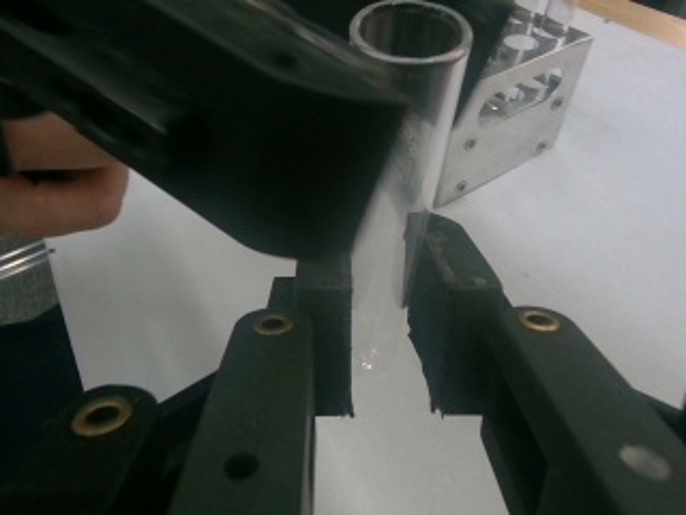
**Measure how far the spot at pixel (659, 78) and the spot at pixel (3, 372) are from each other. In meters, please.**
0.498 meters

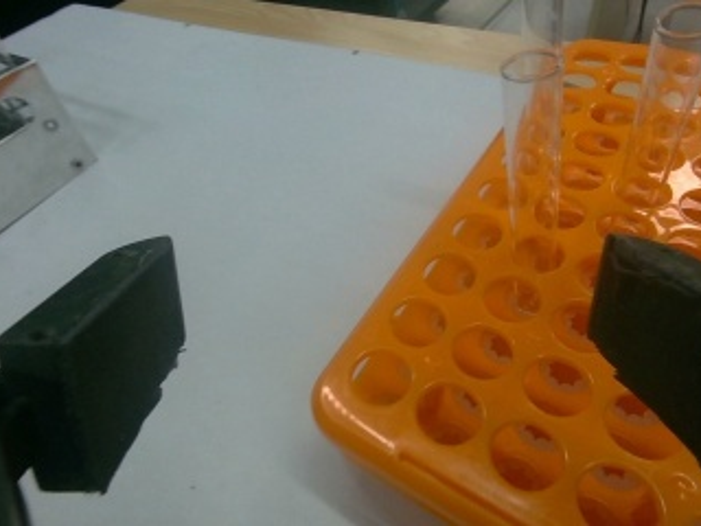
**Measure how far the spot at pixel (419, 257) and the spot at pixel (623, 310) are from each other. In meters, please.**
0.094 meters

